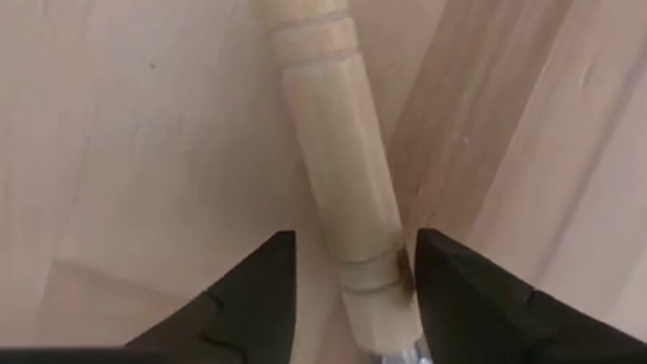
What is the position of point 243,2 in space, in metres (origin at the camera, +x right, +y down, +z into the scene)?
(-0.018, -0.040, 0.104)

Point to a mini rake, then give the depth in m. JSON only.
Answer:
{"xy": [341, 195], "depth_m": 0.100}

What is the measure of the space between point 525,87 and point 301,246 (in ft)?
0.216

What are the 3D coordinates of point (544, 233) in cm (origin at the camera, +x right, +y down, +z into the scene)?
(5.6, 1.3, 12.2)

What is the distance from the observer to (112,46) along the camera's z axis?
0.103m

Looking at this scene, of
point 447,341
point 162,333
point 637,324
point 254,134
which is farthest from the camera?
point 637,324

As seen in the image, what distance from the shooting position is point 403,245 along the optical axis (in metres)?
0.106

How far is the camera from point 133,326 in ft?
0.384

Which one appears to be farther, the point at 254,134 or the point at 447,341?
the point at 254,134

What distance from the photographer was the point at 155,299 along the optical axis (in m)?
0.116

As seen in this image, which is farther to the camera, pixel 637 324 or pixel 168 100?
pixel 637 324

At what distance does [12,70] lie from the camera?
0.102 metres

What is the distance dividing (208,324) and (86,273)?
0.216 feet

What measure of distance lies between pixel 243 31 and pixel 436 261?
6.4 centimetres

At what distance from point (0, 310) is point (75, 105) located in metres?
0.053

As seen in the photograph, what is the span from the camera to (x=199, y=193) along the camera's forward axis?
0.367ft

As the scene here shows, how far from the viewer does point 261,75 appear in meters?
0.108

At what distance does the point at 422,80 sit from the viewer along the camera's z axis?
0.365ft
